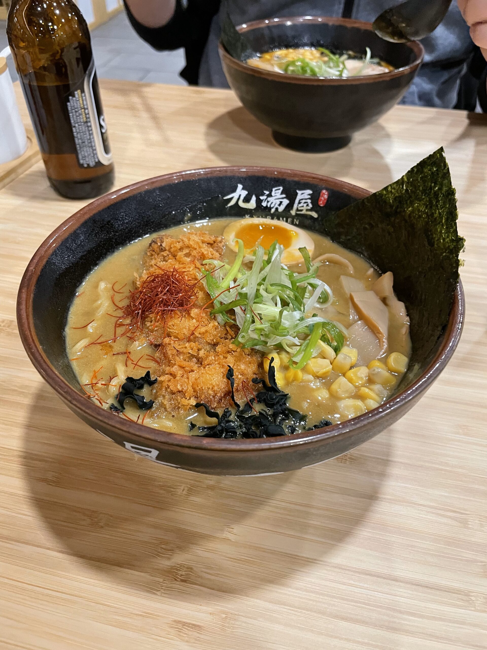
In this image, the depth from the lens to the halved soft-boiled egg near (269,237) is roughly 43 cm.
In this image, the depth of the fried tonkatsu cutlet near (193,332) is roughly 36 cm.
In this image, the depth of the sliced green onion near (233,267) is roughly 39 cm.
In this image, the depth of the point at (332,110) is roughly 50 cm.
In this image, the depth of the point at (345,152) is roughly 56 cm.
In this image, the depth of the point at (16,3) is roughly 43 cm.
